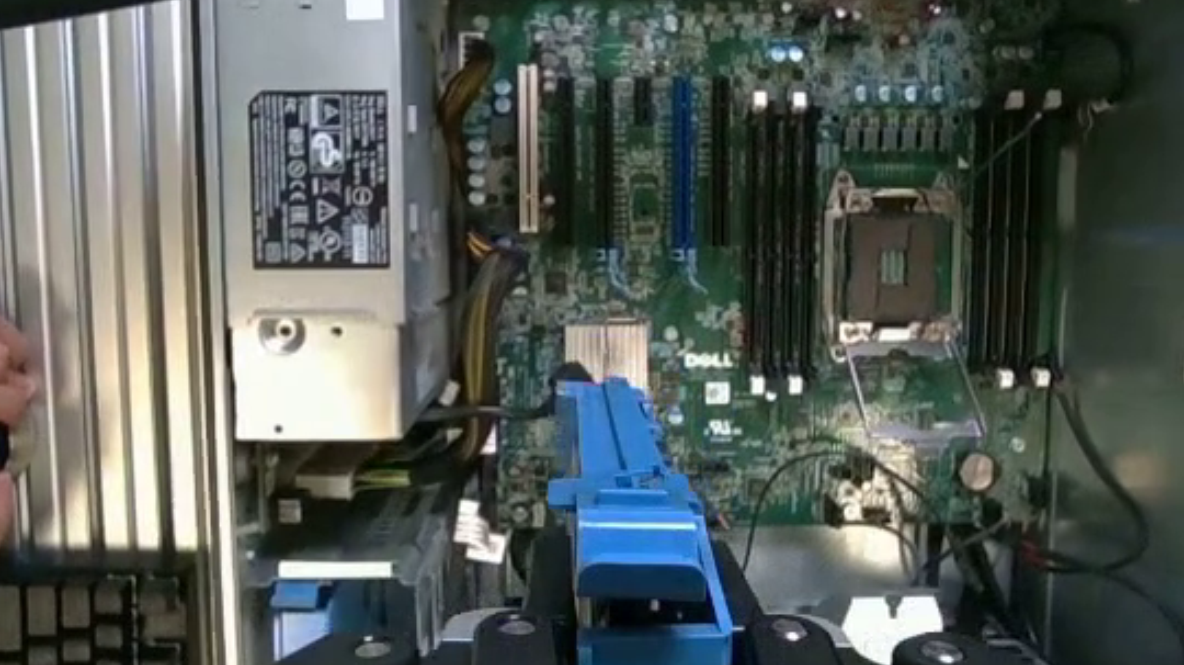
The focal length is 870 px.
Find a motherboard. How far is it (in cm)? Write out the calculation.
Position in the image: (777, 194)
Opposite edges: (514, 244), (1047, 236)
Size in the image = sqrt((1047 - 514)^2 + (244 - 236)^2) = 533 px
True size ≈ 29.2 cm
Depth = focal length * true size / size in the image = 870 * 29.2 / 533 = 47.7 cm
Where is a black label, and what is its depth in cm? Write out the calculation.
Position in the image: (319, 172)
Opposite edges: (318, 92), (321, 265)
Size in the image = sqrt((321 - 318)^2 + (265 - 92)^2) = 173 px
True size ≈ 6.3 cm
Depth = focal length * true size / size in the image = 870 * 6.3 / 173 = 31.7 cm
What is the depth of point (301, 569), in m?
0.338
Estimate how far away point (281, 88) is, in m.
0.311
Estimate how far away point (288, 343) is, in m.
0.320
